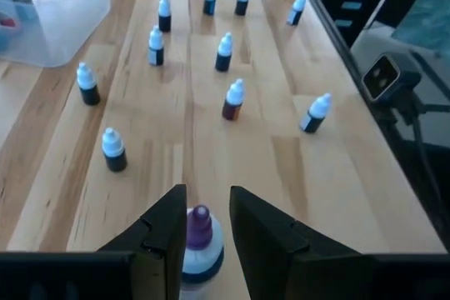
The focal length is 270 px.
my fingertips and the white cap seen at column 112, row 142, less than 30 cm apart? Write 1 for yes and 0 for no.
Answer: 1
which way to nudge the arm for the bottle seen at column 317, row 111, left or right
Answer: right
Report the distance the bottle seen at column 317, row 111 lies ahead of the fingertips along the gripper's heading. I need it in centimetres. A rough figure will do. Leave out the unit.
Answer: 19
